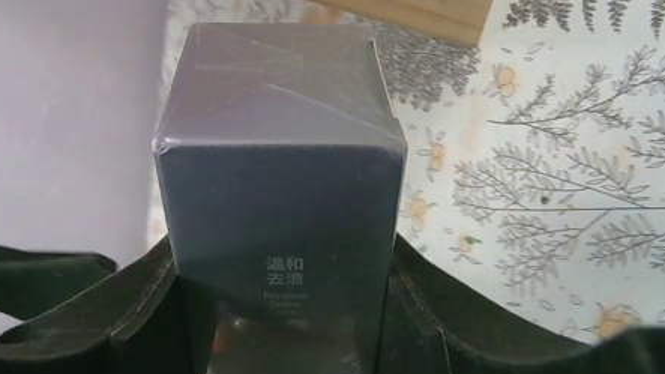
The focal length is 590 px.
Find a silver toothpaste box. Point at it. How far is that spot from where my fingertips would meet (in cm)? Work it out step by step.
Where the fingertips would meet: pixel (286, 226), depth ≈ 14.9 cm
Silver toothpaste box: pixel (279, 140), depth ≈ 8.6 cm
Ahead = object depth − fingertip depth = 8.6 − 14.9 = -6.3 cm
Right of the fingertips ≈ 0.0 cm
Down from the fingertips ≈ -2.1 cm
Total distance = √(ahead² + right² + down²) = √((-6.3)² + 0.0² + (-2.1)²) = 6.6 cm
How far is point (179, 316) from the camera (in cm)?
9.9
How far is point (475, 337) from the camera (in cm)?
7.3
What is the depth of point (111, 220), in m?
0.836
